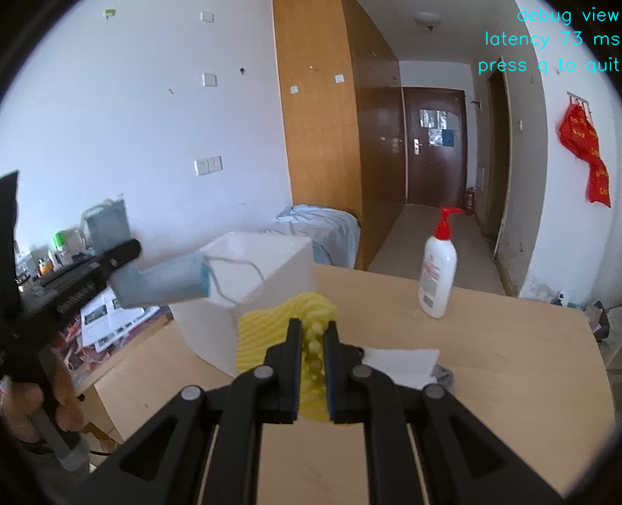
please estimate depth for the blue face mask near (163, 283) 0.17 m
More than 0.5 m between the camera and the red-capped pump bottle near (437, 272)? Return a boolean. false
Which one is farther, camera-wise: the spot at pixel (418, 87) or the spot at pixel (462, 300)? the spot at pixel (418, 87)
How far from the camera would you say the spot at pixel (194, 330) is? 0.30 m
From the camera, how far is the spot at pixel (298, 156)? 1.68 m
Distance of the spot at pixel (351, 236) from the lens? 1.63 m
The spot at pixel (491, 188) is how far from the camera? 2.08 m
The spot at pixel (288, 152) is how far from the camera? 1.71 m
